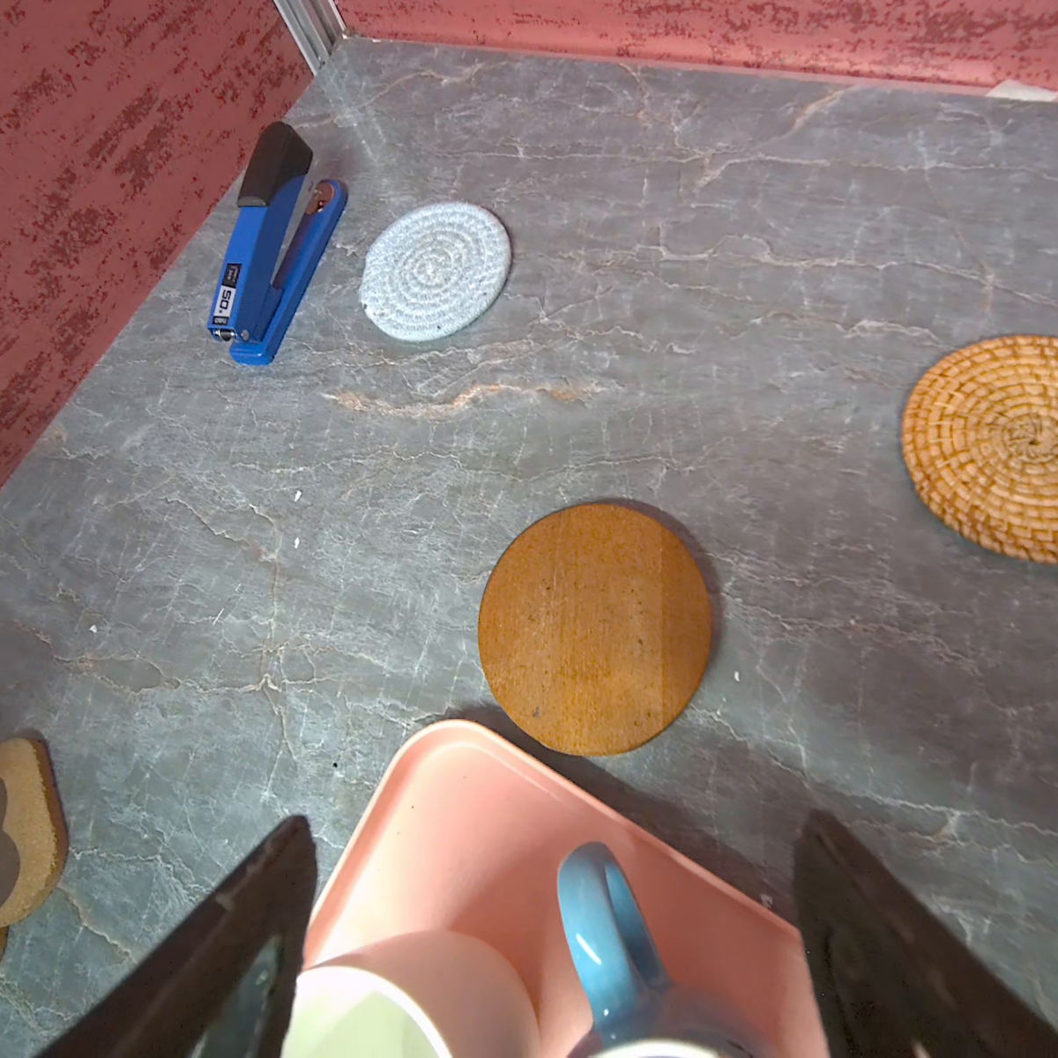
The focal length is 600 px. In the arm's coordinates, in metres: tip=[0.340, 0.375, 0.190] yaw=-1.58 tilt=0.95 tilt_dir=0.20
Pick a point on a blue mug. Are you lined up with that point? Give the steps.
Blue mug: at (653, 1019)
Going straight down, the gripper lands at: (650, 833)
Gap right in the image ≈ 0.006 m
Gap up in the image ≈ -0.038 m
Image right, in the arm's axes = (cos(yaw), sin(yaw)) = (cos(-1.58), sin(-1.58)) = (-0.009, -1.000)
Image up, in the arm's axes = (-sin(yaw), cos(yaw)) = (1.000, -0.009)
Move = gap right × image right + gap up × image up = 0.006 × (-0.009, -1.000) + (-0.038) × (1.000, -0.009) = (-0.038, -0.006) m
Goal = tip + move = (0.340, 0.375) + (-0.038, -0.006) = (0.302, 0.369) m
Distance to move = √((-0.038)² + (-0.006)²) = 0.038 m
Lined up (within 0.02 m)? 0.038 ≥ 0.02, so no
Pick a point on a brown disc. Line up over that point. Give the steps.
Brown disc: at (594, 607)
Going straight down, the gripper lands at: (650, 833)
Gap right in the image ≈ -0.019 m
Gap up in the image ≈ 0.088 m
Image right, in the arm's axes = (cos(yaw), sin(yaw)) = (cos(-1.58), sin(-1.58)) = (-0.009, -1.000)
Image up, in the arm's axes = (-sin(yaw), cos(yaw)) = (1.000, -0.009)
Move = gap right × image right + gap up × image up = -0.019 × (-0.009, -1.000) + 0.088 × (1.000, -0.009) = (0.088, 0.018) m
Goal = tip + move = (0.340, 0.375) + (0.088, 0.018) = (0.428, 0.393) m
Distance to move = √(0.088² + 0.018²) = 0.090 m
Lined up to begin with (within 0.02 m)? 0.090 ≥ 0.02, so no
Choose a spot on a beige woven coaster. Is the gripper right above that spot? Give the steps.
Beige woven coaster: at (1046, 443)
Going straight down, the gripper lands at: (650, 833)
Gap right in the image ≈ 0.183 m
Gap up in the image ≈ 0.143 m
Image right, in the arm's axes = (cos(yaw), sin(yaw)) = (cos(-1.58), sin(-1.58)) = (-0.009, -1.000)
Image up, in the arm's axes = (-sin(yaw), cos(yaw)) = (1.000, -0.009)
Move = gap right × image right + gap up × image up = 0.183 × (-0.009, -1.000) + 0.143 × (1.000, -0.009) = (0.141, -0.184) m
Goal = tip + move = (0.340, 0.375) + (0.141, -0.184) = (0.481, 0.191) m
Distance to move = √(0.141² + (-0.184)²) = 0.232 m
Lined up (within 0.02 m)? 0.232 ≥ 0.02, so no
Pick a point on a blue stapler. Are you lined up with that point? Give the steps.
Blue stapler: at (265, 277)
Going straight down, the gripper lands at: (650, 833)
Gap right in the image ≈ -0.228 m
Gap up in the image ≈ 0.312 m
Image right, in the arm's axes = (cos(yaw), sin(yaw)) = (cos(-1.58), sin(-1.58)) = (-0.009, -1.000)
Image up, in the arm's axes = (-sin(yaw), cos(yaw)) = (1.000, -0.009)
Move = gap right × image right + gap up × image up = -0.228 × (-0.009, -1.000) + 0.312 × (1.000, -0.009) = (0.314, 0.225) m
Goal = tip + move = (0.340, 0.375) + (0.314, 0.225) = (0.654, 0.600) m
Distance to move = √(0.314² + 0.225²) = 0.386 m
Lined up (within 0.02 m)? 0.386 ≥ 0.02, so no
